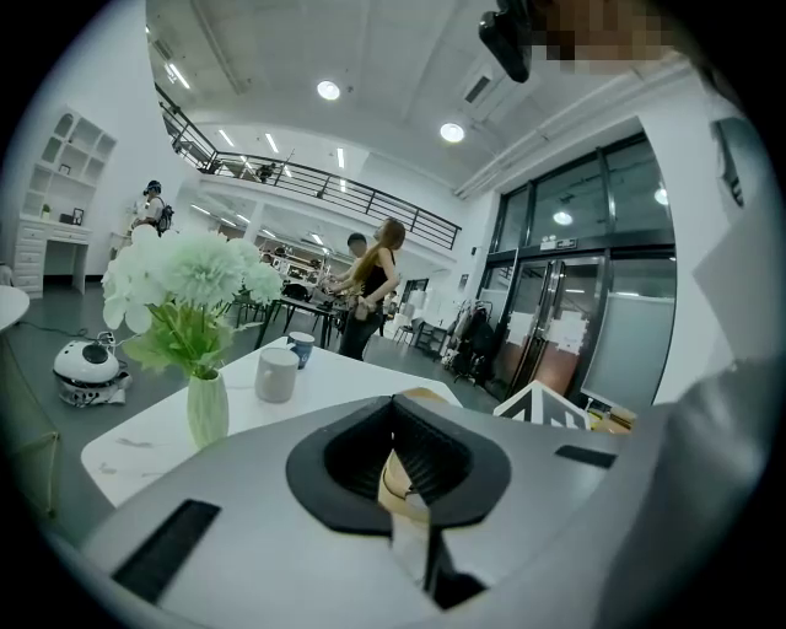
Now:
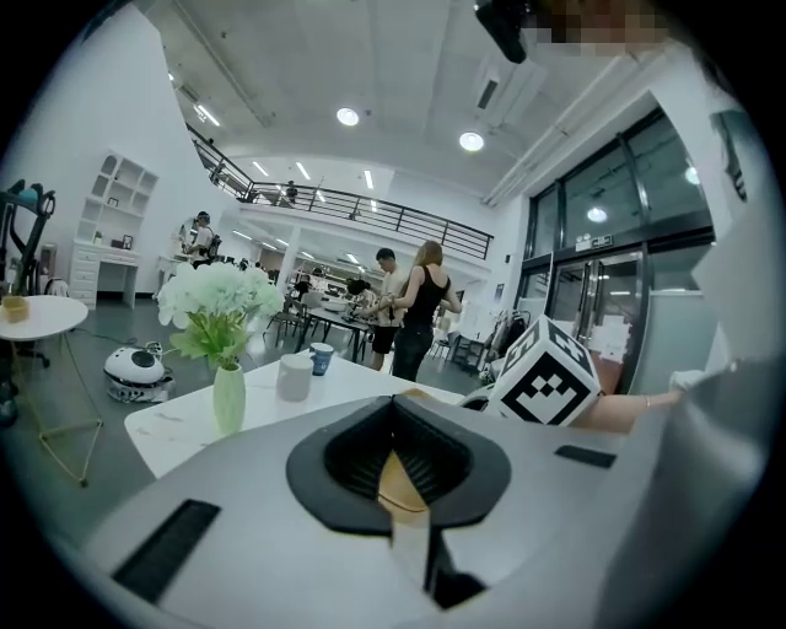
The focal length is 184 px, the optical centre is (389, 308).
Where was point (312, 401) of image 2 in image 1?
[299, 400]
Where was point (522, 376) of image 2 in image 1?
moved
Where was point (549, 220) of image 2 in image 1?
[517, 218]
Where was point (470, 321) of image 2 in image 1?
[434, 308]
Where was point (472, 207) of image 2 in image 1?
[442, 196]
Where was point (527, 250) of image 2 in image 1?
[493, 244]
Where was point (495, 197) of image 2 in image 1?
[467, 190]
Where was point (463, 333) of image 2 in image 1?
[427, 320]
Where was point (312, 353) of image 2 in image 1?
[292, 344]
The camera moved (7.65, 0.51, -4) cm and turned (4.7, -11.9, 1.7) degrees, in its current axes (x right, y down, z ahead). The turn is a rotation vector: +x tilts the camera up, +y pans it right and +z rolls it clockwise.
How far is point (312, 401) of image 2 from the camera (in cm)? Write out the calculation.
Same point in image 1: (299, 400)
Lens distortion: too large to triangulate
Depth by eye ~ 42.2 cm
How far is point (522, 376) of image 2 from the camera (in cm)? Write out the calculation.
Same point in image 1: it moved, so can't triangulate
Depth by eye ~ 11.6 cm
